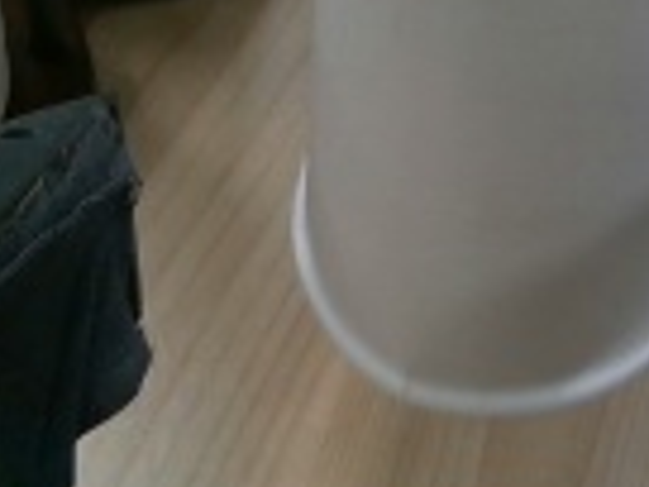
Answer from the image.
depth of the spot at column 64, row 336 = 8.9 cm
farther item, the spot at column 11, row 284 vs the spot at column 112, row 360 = The spot at column 112, row 360
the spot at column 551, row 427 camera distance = 21.9 cm
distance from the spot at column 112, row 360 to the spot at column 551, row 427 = 14.0 cm
